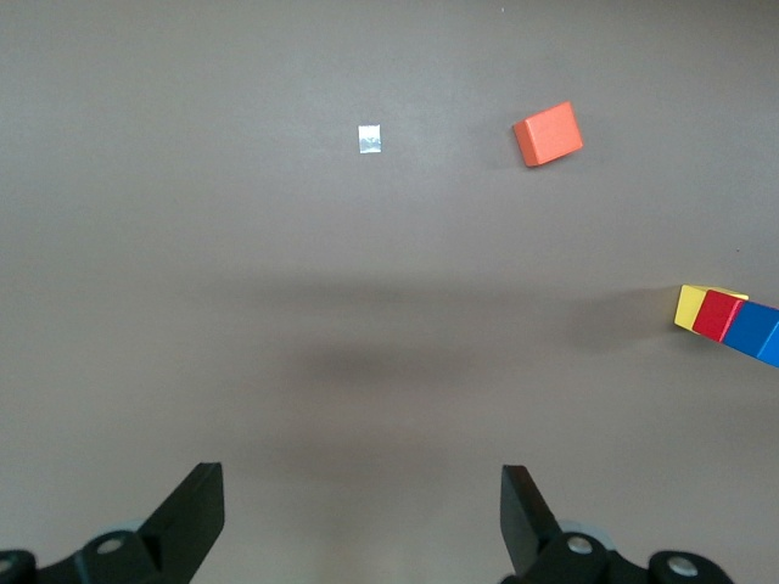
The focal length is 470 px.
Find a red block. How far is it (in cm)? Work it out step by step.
Pixel: (718, 313)
Endpoints: (708, 338), (726, 295)
Size in pixels = √((726 − 708)² + (338 − 295)²) = 47 px
Real size ≈ 4.9 cm
Distance = focal length × real size / size in pixels = 470 × 4.9 / 47 = 49.0 cm
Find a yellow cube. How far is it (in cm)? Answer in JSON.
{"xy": [690, 298], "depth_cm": 55.2}
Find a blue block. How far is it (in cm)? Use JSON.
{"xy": [752, 335], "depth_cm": 45.7}
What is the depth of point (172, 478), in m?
0.621
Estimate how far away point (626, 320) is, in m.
0.578
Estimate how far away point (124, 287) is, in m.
0.564
